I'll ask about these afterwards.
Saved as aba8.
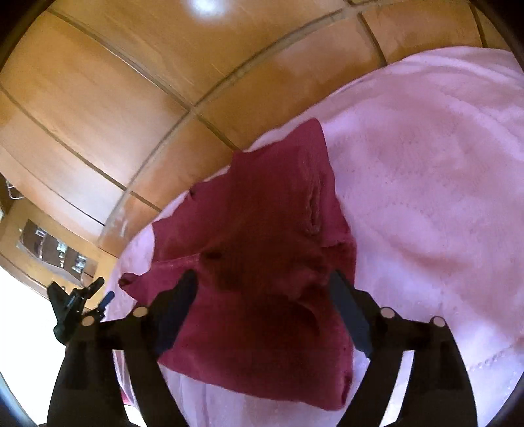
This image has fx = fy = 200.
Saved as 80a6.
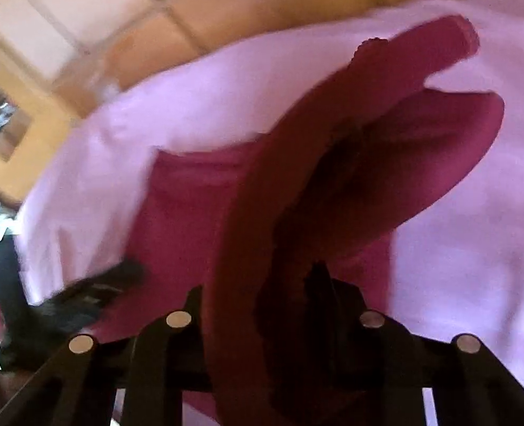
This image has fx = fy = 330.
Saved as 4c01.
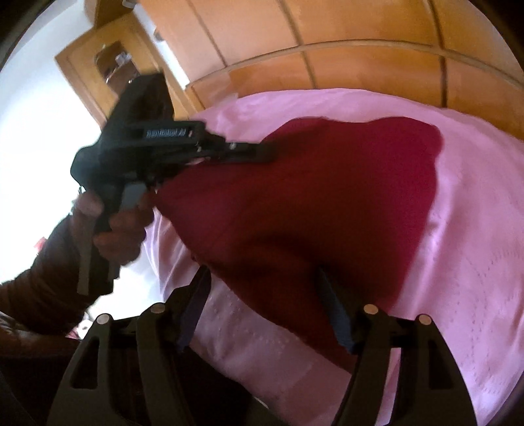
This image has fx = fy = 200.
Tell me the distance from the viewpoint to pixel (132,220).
6.2 inches.

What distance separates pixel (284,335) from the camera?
7.0 inches.

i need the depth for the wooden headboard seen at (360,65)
13.9 inches.

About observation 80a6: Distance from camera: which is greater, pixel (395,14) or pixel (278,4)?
Pixel (278,4).

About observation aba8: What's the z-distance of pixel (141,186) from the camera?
22.2 inches.

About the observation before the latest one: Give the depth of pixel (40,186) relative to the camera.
31.8 inches.

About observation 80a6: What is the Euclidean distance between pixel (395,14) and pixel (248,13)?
11.0 inches.

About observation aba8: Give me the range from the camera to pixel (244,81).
12.5 inches.

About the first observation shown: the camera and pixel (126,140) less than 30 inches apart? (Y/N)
Y.

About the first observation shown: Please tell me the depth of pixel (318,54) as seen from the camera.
10.3 inches.

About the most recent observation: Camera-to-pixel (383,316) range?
2.7 inches.

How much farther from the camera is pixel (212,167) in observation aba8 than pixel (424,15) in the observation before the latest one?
7.7 inches.

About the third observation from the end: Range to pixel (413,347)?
2.1 inches.

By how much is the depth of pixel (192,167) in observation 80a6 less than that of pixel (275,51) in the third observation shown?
3.4 inches.

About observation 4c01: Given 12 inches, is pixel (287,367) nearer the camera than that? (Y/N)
Y.

